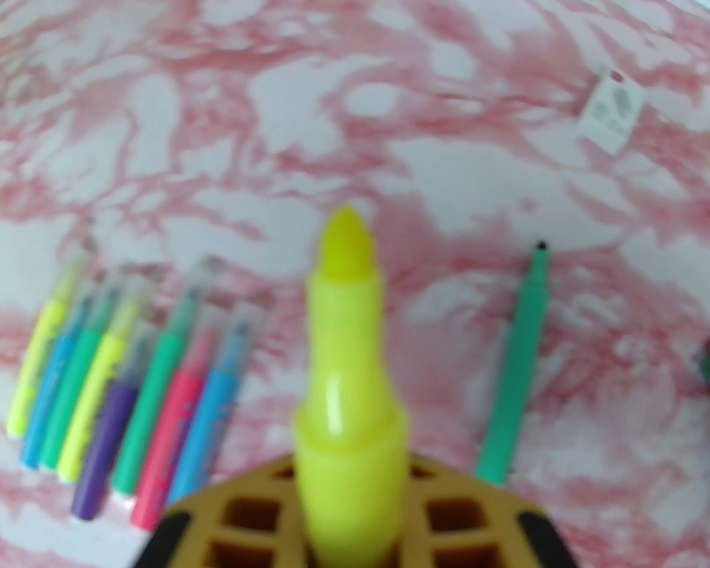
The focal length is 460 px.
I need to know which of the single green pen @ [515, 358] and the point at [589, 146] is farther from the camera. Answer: The point at [589, 146].
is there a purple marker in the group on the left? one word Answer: Yes
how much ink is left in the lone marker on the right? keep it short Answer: can't tell from a photo
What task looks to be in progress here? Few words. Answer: picking up and sorting markers
